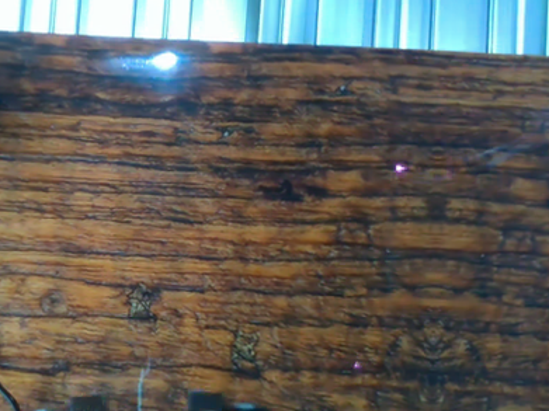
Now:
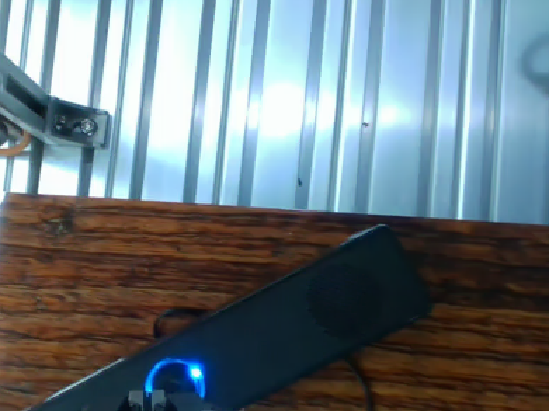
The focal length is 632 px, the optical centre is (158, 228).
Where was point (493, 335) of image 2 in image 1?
[82, 140]
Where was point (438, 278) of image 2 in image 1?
[35, 89]
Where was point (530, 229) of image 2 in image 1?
[117, 41]
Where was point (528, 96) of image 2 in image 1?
out of view
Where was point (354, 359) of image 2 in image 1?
out of view
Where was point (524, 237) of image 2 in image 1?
[112, 49]
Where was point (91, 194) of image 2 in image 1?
out of view
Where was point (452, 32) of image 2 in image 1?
out of view
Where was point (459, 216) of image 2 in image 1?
[58, 31]
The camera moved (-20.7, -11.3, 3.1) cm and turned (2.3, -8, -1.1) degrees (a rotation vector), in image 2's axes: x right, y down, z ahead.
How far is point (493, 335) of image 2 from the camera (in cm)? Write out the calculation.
In image 1: (82, 140)
Lens distortion: small
Corrected for the turn = (82, 140) rotated by (-2.3, 8, 1.1) degrees = (172, 166)
Shift in x = 172 - 493 = -321 px
Pixels from centre = 172 - 158 = 14 px
Depth = (focal length * move right - pixels from centre * move ahead) / shift = (632 * (-20.7) - 14 * 3.1) / (-321) = (-13082.4 - 43.4) / (-321) = -13125.8 / (-321) = 40.9 cm
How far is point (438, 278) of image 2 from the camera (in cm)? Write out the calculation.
In image 1: (35, 89)
Lens distortion: small
Corrected for the turn = (35, 89) rotated by (-2.3, 8, 1.1) degrees = (128, 116)
Shift in x = 128 - 438 = -310 px
Pixels from centre = 128 - 158 = -30 px
Depth = (focal length * move right - pixels from centre * move ahead) / shift = (632 * (-20.7) - (-30) * 3.1) / (-310) = (-13082.4 - (-93)) / (-310) = -12989.4 / (-310) = 41.9 cm
